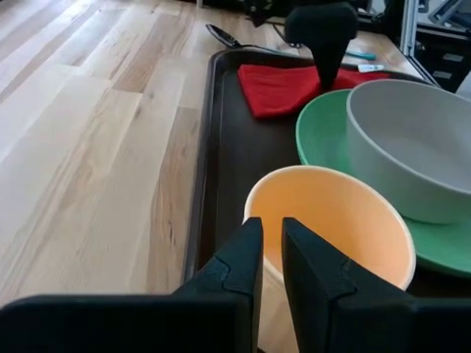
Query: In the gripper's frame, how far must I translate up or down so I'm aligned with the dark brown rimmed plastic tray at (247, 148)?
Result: Down by 3.0cm.
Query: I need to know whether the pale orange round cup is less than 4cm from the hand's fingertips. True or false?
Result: False.
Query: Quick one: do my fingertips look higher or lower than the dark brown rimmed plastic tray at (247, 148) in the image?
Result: Lower.
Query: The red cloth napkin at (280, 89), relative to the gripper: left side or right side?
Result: Right.
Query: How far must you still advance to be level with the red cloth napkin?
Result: 34.8cm.
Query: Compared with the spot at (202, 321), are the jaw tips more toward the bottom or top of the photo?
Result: Top.
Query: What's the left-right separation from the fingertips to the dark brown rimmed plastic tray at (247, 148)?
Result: Left by 1.0cm.
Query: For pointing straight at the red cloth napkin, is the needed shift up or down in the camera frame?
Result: Up.
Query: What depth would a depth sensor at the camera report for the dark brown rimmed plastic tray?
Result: 34.0cm.
